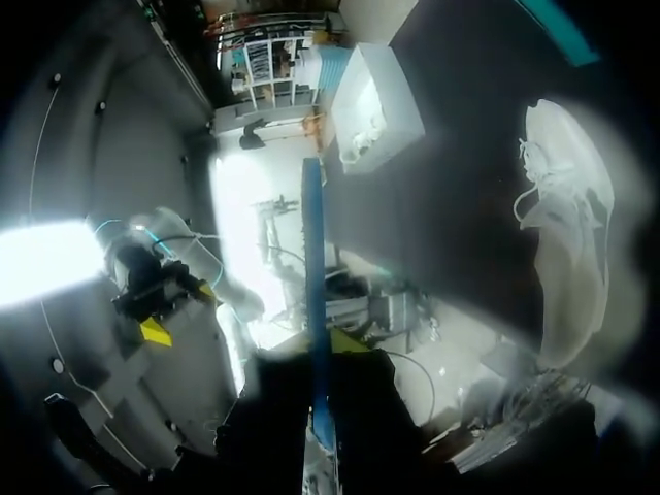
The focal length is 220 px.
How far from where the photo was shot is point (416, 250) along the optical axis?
0.56 meters

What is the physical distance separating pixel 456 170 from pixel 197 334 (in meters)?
4.52

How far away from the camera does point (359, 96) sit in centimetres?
63.4

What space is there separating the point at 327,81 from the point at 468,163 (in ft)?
8.42

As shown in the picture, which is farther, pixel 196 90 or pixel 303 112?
pixel 303 112

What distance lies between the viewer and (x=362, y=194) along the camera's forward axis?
89.5 centimetres

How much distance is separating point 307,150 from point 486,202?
4852 mm

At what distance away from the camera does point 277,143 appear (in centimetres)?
448.1

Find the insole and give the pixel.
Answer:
(315, 259)

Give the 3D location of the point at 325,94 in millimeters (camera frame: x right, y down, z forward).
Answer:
(45, -3089, 3521)

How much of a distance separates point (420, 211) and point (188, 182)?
5.02 metres

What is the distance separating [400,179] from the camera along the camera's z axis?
0.56 meters

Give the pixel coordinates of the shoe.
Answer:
(567,237)

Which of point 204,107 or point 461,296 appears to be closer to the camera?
point 461,296

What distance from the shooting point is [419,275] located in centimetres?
56.3

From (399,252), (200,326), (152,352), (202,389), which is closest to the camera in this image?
(399,252)

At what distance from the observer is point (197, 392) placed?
2.81 m

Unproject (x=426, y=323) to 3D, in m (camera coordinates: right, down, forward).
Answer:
(0.979, 0.692, 1.817)

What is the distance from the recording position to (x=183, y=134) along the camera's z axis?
3.50 meters
